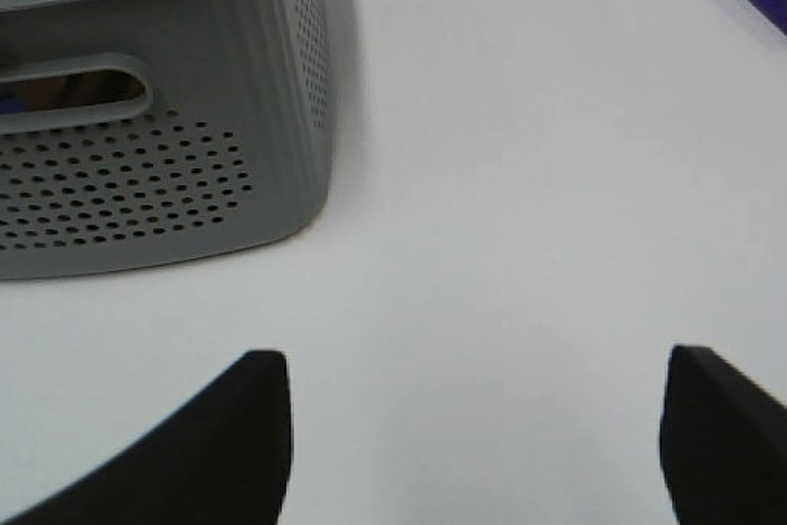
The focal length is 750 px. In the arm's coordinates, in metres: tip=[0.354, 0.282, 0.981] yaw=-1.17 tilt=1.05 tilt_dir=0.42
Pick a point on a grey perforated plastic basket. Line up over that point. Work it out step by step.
Grey perforated plastic basket: at (158, 163)
Spot straight below the gripper: below the picture
Error right in the picture ≈ -0.161 m
Error up in the picture ≈ 0.206 m
Picture right, in the arm's axes = (cos(yaw), sin(yaw)) = (cos(-1.17), sin(-1.17)) = (0.390, -0.921)
Picture up, in the arm's axes = (-sin(yaw), cos(yaw)) = (0.921, 0.390)
Move = error right * picture right + error up * picture up = -0.161 * (0.390, -0.921) + 0.206 * (0.921, 0.390) = (0.127, 0.229) m
New position = tip + move = (0.354, 0.282) + (0.127, 0.229) = (0.481, 0.511) m
Length of the move = sqrt(0.127^2 + 0.229^2) = 0.262 m
Lined up before moving (within 0.02 m)? 0.262 >= 0.02, so no
